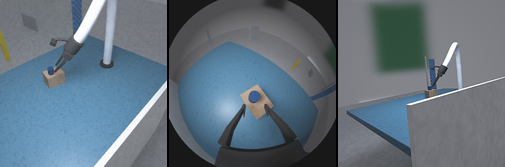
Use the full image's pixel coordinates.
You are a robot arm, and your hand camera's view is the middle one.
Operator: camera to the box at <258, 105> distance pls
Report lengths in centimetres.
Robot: 17.4 centimetres.
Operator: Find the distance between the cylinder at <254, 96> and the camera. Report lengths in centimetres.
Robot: 15.0 centimetres.
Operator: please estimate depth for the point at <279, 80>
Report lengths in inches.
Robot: 12.3 inches.
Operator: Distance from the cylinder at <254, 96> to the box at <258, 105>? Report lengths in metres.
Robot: 0.047 metres.
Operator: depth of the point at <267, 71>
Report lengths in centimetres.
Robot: 33.4 centimetres.
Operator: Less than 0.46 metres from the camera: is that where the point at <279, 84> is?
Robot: Yes.
